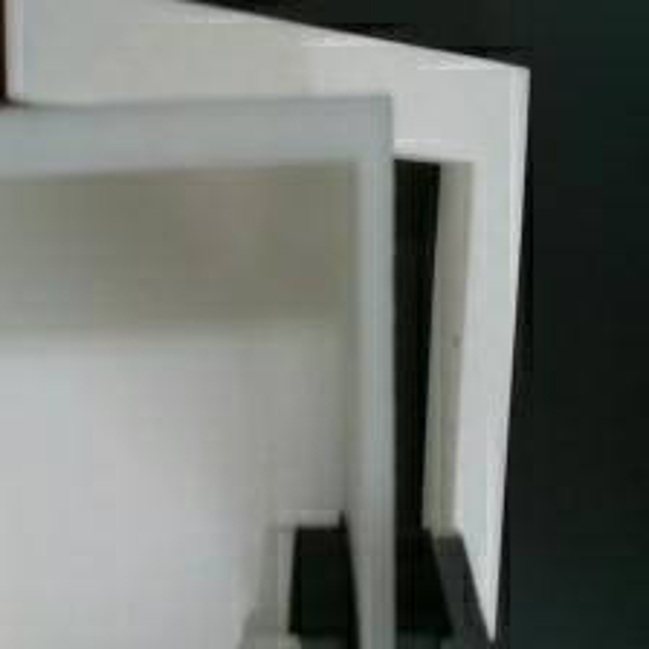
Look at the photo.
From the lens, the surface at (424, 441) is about 20.4 cm away.
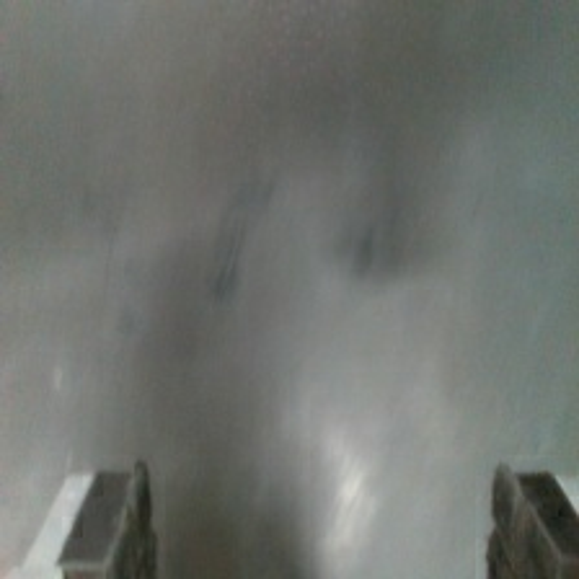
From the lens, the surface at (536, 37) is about 10.6 cm away.
